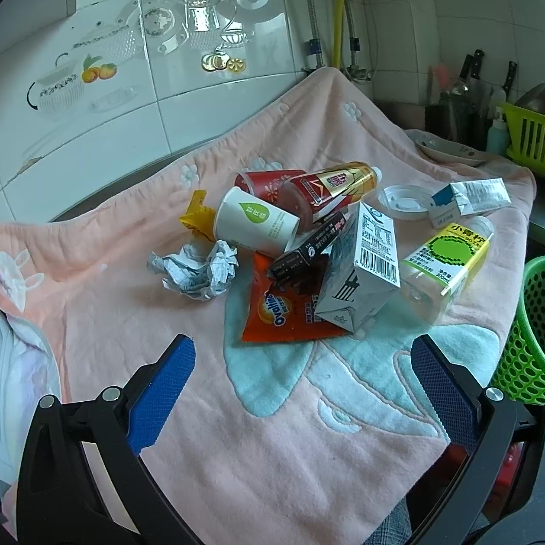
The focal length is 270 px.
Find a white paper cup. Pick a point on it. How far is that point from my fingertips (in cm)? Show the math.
Where the fingertips would meet: pixel (302, 331), depth ≈ 13.1 cm
White paper cup: pixel (247, 221), depth ≈ 27.7 cm
Forward = object depth - fingertip depth = 27.7 - 13.1 = 14.6 cm
Right of the fingertips ≈ -5.9 cm
Down from the fingertips ≈ -7.8 cm
Straight-line distance = √(forward² + right² + down²) = √(14.6² + (-5.9)² + (-7.8)²) = 17.6 cm
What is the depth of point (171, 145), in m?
0.410
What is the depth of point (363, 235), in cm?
20.7
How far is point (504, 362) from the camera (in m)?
0.272
